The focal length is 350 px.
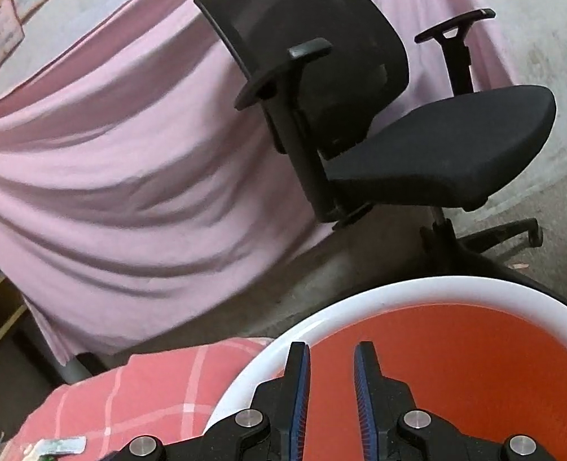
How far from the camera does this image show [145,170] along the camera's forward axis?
916 mm

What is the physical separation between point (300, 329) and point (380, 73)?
2.494 ft

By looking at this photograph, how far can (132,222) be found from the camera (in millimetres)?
976

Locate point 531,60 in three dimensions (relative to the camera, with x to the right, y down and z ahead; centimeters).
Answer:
(85.7, -64.9, 90.0)

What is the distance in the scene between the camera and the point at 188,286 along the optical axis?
1039mm

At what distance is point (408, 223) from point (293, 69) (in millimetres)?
808

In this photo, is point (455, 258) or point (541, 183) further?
point (541, 183)

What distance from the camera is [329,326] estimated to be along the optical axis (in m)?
0.287

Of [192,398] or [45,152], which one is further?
[45,152]

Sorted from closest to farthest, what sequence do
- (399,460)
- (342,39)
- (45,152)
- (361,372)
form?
(399,460) < (361,372) < (342,39) < (45,152)

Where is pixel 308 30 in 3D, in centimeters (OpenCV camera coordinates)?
(4.3, -46.0, 69.8)

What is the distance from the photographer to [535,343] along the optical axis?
18.3 cm

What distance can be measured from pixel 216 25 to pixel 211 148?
0.365 metres

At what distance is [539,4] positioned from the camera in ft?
2.683

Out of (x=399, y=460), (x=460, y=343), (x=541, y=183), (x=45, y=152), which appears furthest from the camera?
(x=541, y=183)

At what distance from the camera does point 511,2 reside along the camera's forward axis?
82.7cm

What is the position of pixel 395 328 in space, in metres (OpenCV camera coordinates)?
(0.094, 0.082, 0.274)

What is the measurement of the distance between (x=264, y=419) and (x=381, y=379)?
36mm

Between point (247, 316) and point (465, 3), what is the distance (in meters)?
1.259

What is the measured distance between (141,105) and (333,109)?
0.549 meters

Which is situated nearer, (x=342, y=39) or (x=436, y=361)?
(x=436, y=361)

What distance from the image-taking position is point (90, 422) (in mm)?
281

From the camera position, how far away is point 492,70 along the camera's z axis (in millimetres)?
821
